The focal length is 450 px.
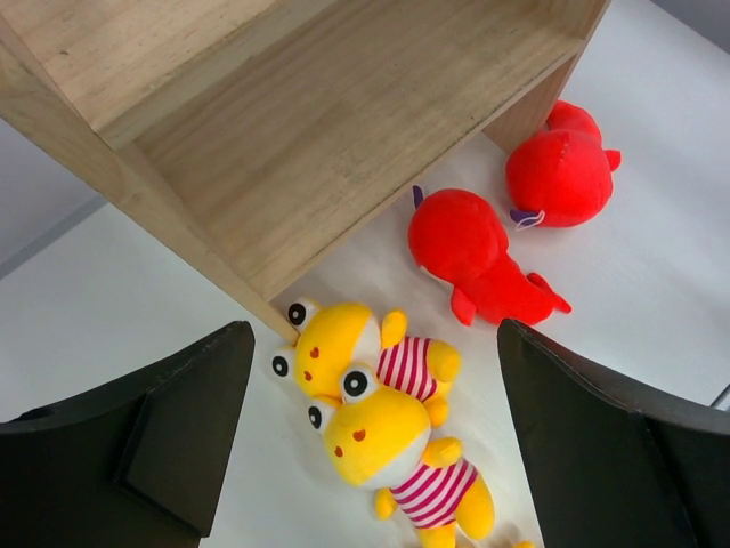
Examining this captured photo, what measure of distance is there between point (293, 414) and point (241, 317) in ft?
0.45

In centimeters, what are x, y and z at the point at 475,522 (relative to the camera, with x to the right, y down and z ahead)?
(9.5, 22.6, 40.5)

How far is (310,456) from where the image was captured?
0.51 metres

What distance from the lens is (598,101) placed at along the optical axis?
0.64 meters

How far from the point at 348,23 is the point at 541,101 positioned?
232 millimetres

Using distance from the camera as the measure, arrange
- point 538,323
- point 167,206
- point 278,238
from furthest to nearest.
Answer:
point 538,323 → point 278,238 → point 167,206

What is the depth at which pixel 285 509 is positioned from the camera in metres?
0.49

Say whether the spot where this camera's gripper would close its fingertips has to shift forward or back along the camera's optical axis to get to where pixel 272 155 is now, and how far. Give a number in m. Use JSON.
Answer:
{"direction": "forward", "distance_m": 0.229}

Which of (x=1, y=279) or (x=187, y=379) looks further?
(x=1, y=279)

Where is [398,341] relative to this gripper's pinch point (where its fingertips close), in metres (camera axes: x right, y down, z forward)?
(0.029, 0.052, 0.326)

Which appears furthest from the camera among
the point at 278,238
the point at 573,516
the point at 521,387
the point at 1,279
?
the point at 1,279

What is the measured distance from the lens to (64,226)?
1.978ft

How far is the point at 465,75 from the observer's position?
1.304 ft

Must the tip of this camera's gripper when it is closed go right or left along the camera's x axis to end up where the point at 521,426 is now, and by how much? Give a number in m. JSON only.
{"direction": "right", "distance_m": 0.042}

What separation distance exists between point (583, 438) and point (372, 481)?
14.35 inches

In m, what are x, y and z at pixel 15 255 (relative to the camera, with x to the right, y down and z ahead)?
(-0.479, -0.026, 0.593)

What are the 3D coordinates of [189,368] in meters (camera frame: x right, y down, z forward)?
(-0.041, 0.021, 0.101)

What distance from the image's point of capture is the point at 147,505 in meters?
0.08

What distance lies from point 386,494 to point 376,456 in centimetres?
9.6

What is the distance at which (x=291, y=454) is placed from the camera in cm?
50.6

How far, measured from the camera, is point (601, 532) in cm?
8.2

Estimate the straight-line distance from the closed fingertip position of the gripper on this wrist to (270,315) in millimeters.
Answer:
248

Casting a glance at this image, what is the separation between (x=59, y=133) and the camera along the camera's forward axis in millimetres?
132

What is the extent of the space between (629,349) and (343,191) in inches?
15.83

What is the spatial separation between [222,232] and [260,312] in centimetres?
7.1

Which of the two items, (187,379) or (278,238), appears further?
(278,238)

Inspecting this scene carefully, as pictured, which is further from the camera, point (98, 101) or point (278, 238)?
point (278, 238)
